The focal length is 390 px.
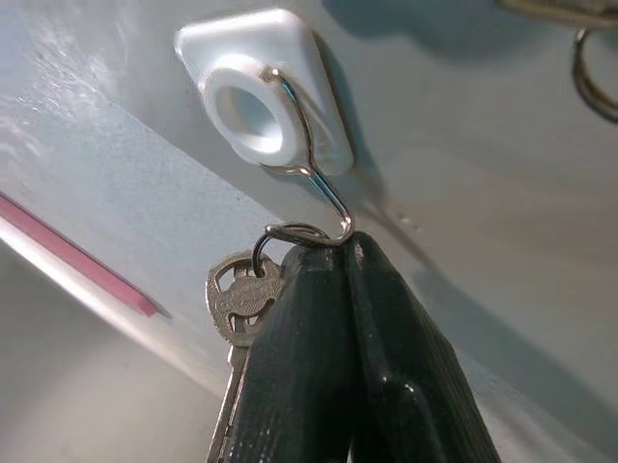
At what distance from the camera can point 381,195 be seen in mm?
103

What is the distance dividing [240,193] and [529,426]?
15.3 cm

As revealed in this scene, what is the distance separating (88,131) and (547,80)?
0.203 metres

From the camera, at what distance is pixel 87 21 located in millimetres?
120

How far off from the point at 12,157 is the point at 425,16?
1.206 ft

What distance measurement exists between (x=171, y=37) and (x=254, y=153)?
0.036m

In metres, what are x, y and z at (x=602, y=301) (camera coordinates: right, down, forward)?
(0.067, 0.017, 0.088)

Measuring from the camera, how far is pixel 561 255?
0.085 m

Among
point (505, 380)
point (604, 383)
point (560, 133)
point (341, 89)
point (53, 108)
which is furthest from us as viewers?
point (53, 108)

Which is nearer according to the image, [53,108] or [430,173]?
[430,173]

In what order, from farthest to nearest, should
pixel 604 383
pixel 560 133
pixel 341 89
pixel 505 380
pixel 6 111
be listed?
pixel 6 111 > pixel 505 380 > pixel 604 383 > pixel 341 89 > pixel 560 133

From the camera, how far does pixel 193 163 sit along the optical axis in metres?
0.157

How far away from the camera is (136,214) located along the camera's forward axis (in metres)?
0.254

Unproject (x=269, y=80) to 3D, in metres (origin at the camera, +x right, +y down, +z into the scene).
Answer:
(-0.008, -0.031, 0.083)

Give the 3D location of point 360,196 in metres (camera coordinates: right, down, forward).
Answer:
(0.014, -0.008, 0.108)

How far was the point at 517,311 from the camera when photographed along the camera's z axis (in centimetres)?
10.9

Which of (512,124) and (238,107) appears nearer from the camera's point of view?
(512,124)

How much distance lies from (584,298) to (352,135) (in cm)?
6.6

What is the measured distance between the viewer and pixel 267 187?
0.444 ft

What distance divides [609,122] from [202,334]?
0.479 meters

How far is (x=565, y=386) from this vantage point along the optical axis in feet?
0.404

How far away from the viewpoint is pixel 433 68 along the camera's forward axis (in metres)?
0.068
